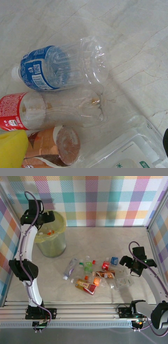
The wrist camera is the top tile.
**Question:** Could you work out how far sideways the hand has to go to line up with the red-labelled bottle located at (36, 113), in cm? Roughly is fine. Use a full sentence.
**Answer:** Laterally, the red-labelled bottle located at (36, 113) lies away from the gripper tips by 9cm left.

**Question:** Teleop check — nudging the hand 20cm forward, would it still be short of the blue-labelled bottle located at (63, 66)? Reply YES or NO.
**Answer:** NO

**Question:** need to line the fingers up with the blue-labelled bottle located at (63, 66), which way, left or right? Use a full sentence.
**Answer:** In this image, the blue-labelled bottle located at (63, 66) sits on the gripper's left.

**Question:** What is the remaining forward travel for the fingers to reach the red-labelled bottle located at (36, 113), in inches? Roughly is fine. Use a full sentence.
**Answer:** The fingertips would draw level with the red-labelled bottle located at (36, 113) after a forward move of 4in.

